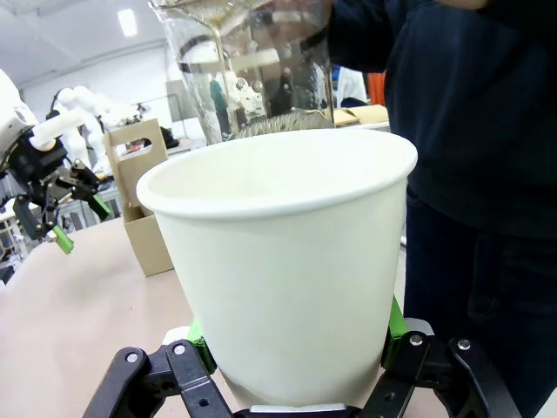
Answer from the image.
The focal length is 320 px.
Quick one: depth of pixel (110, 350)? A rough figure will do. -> 30 cm.
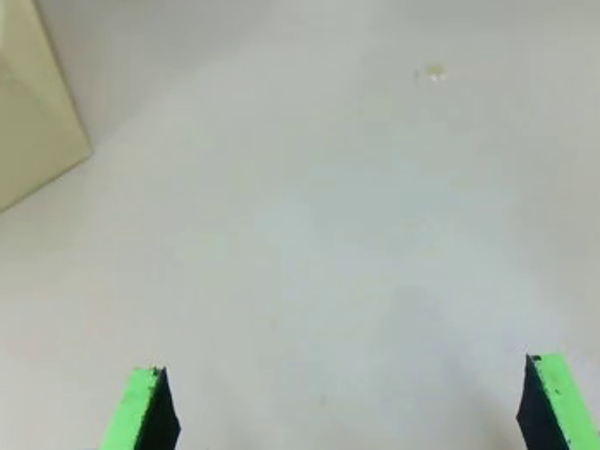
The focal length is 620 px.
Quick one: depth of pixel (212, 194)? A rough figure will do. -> 27 cm.
